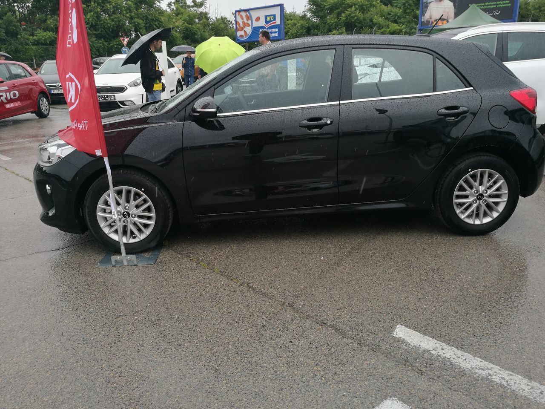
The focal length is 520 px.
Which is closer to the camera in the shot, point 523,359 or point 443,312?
point 523,359

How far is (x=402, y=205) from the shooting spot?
4641 millimetres

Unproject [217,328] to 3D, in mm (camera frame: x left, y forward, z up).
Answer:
(348, 3281, -789)

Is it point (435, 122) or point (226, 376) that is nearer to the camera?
point (226, 376)

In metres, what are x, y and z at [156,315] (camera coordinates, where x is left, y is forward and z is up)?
(0.78, 3.47, -0.74)

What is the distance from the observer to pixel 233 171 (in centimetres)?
438

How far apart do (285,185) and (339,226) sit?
95cm

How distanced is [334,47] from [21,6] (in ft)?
164

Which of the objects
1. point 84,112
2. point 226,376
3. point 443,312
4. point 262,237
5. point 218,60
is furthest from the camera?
point 218,60

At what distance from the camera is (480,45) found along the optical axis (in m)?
4.71

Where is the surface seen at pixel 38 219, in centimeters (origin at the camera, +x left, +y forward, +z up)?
(254, 561, -16)

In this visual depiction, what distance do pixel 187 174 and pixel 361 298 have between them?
1.78m

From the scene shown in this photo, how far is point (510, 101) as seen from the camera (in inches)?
177

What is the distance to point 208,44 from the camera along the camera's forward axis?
10.8 meters

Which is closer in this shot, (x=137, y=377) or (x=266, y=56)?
(x=137, y=377)

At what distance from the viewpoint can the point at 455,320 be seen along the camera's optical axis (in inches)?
130

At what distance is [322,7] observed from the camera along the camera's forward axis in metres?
51.0

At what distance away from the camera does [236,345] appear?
309cm

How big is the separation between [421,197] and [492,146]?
76 centimetres

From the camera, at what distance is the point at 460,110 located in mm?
4445

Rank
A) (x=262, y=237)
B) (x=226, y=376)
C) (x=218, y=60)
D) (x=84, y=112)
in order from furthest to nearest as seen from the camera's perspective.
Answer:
(x=218, y=60) > (x=262, y=237) > (x=84, y=112) > (x=226, y=376)

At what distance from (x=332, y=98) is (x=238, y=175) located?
41.1 inches

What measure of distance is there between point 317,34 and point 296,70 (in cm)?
4812
